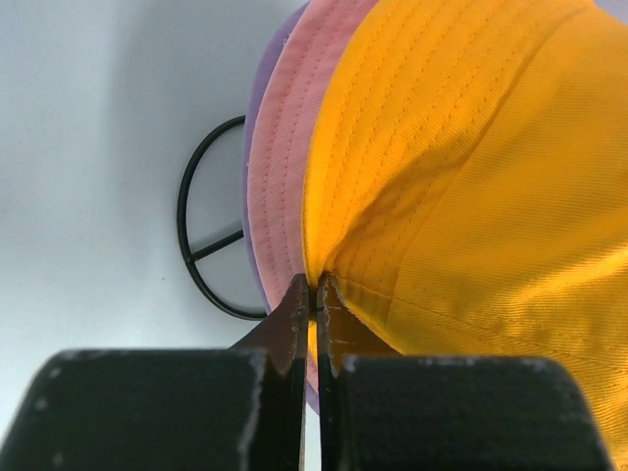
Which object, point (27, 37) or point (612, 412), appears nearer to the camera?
point (612, 412)

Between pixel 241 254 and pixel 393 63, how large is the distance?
164 mm

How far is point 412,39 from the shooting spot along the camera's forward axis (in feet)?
0.454

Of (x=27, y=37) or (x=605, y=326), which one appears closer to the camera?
(x=605, y=326)

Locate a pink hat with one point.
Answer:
[280, 167]

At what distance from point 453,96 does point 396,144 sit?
27 mm

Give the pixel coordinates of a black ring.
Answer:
(211, 235)

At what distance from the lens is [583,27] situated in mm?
143

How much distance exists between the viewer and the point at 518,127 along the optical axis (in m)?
0.142

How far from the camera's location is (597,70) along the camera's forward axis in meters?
0.139

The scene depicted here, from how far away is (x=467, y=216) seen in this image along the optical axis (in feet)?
0.462

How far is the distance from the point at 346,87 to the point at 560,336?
0.366 feet

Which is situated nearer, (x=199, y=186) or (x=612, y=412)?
(x=612, y=412)

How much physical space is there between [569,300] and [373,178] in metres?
0.079

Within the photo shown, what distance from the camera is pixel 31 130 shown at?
0.559 feet

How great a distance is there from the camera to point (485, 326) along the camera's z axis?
5.22 inches

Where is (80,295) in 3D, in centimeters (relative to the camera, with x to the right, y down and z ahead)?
(-11.5, 3.1, 18.7)

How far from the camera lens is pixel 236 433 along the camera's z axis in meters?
0.031

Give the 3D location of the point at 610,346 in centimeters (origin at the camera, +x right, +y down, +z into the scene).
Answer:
(9.6, 3.8, 12.4)
